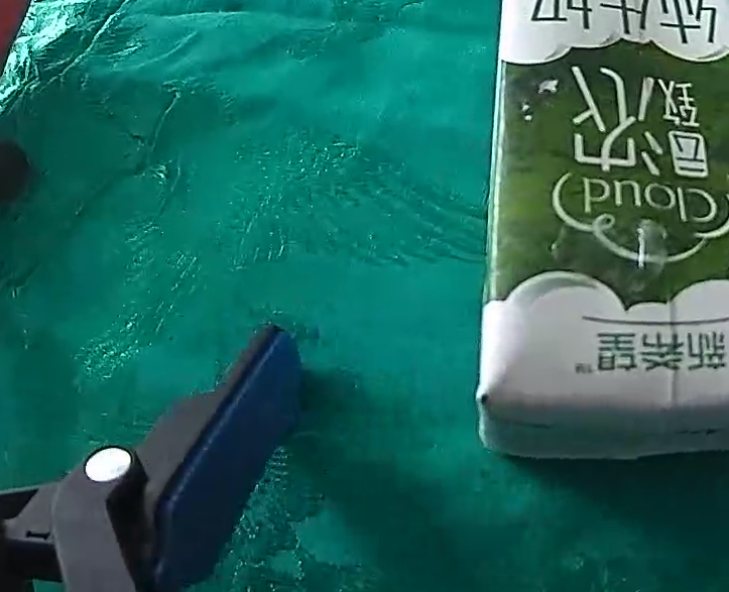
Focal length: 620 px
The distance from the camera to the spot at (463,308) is 0.122 m.
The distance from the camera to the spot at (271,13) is 0.177 m.
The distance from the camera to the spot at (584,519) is 0.099 m.
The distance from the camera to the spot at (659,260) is 0.077 m.
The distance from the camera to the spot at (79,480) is 0.079 m.
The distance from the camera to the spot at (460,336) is 0.120 m.
